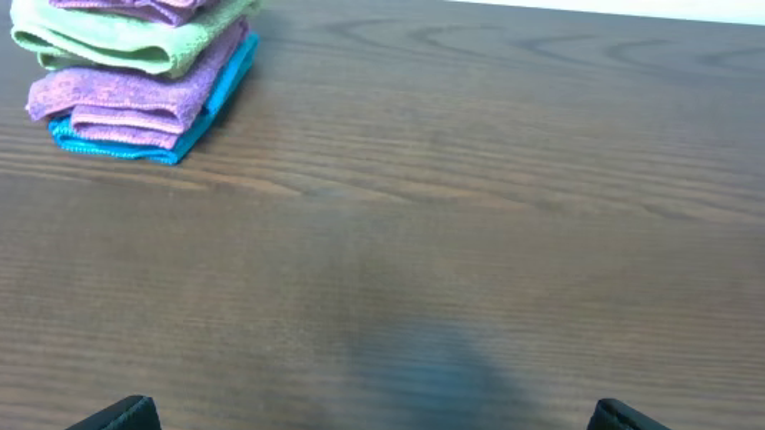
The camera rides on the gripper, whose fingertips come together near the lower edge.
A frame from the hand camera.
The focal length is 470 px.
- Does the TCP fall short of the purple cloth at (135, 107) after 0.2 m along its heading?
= Yes
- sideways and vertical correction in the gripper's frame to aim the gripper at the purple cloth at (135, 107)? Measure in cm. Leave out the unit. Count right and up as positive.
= [-15.3, 2.8]
